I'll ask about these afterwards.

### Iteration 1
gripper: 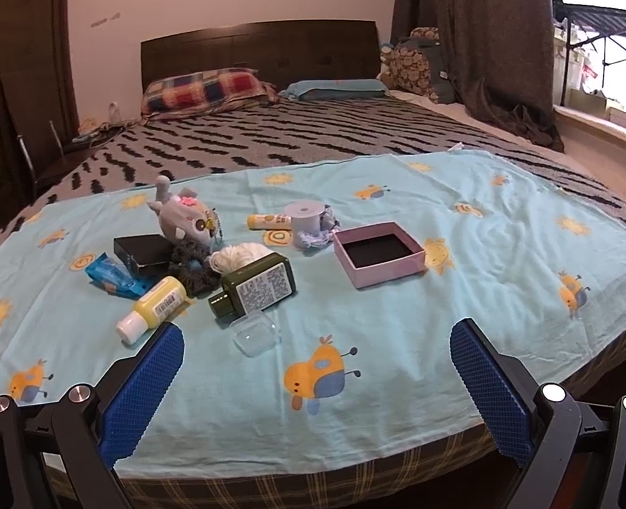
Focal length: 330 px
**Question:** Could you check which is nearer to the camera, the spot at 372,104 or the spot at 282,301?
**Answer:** The spot at 282,301.

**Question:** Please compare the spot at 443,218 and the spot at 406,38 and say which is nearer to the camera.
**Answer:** The spot at 443,218.


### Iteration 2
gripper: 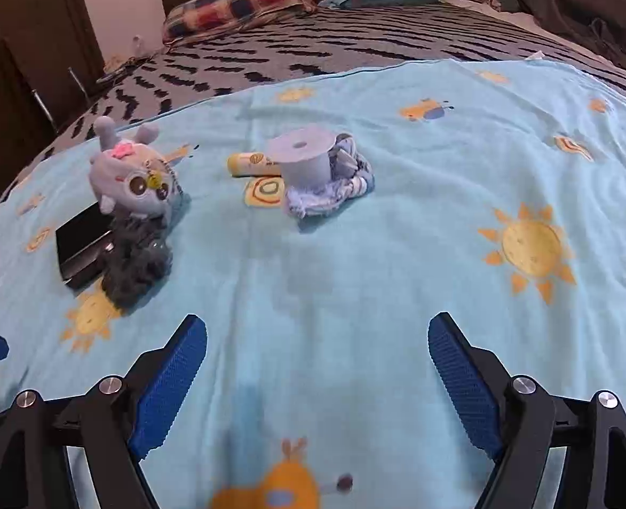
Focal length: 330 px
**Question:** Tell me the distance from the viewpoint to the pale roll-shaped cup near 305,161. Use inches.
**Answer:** Approx. 8 inches.

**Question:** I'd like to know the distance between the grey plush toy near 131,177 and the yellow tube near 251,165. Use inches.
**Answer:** Approx. 4 inches.

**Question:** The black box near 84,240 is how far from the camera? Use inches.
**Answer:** Approx. 9 inches.

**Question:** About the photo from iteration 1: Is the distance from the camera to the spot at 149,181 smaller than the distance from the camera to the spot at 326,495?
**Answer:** No.

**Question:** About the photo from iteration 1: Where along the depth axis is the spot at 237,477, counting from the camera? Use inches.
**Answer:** Approx. 8 inches.


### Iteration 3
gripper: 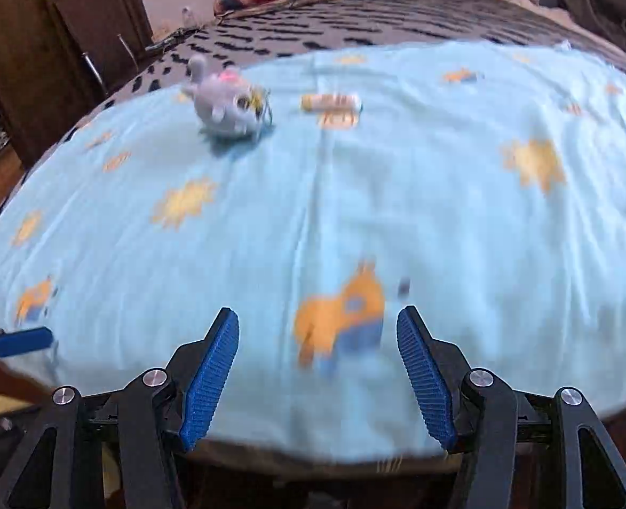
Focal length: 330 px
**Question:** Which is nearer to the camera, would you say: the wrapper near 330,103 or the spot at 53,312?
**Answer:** The spot at 53,312.

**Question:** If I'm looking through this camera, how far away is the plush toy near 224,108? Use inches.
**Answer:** Approx. 11 inches.

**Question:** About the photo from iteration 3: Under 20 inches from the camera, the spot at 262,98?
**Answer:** Yes.

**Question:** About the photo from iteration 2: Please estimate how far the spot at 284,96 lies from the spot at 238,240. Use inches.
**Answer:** Approx. 11 inches.

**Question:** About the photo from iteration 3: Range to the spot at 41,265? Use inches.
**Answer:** Approx. 10 inches.

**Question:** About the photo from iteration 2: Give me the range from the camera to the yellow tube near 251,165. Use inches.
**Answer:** Approx. 10 inches.

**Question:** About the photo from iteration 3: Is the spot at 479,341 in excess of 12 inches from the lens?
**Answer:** No.

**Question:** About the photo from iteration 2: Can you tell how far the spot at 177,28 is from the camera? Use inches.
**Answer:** Approx. 43 inches.

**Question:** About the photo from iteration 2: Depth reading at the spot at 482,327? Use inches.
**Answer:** Approx. 5 inches.

